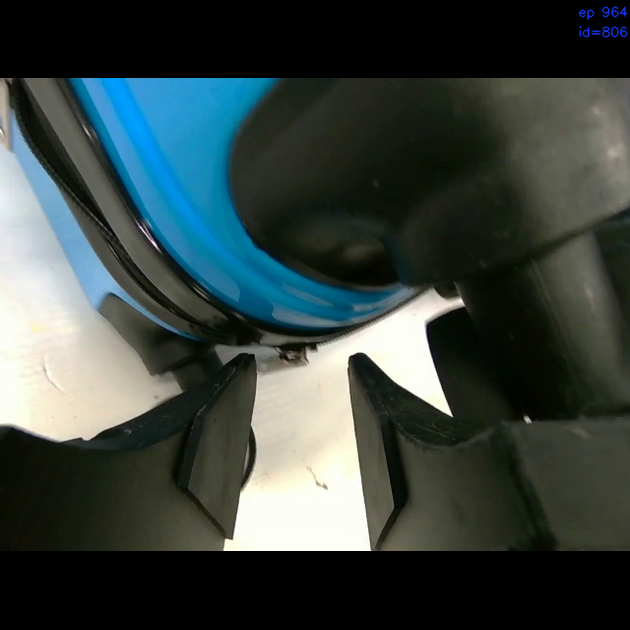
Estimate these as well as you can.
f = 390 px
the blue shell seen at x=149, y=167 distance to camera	88 millimetres
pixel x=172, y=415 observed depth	88 millimetres
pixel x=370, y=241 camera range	86 millimetres
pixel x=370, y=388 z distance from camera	107 millimetres
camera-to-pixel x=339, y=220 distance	80 millimetres
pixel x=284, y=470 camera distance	256 millimetres
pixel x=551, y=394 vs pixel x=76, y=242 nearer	pixel x=551, y=394
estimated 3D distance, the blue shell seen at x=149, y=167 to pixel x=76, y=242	125 millimetres
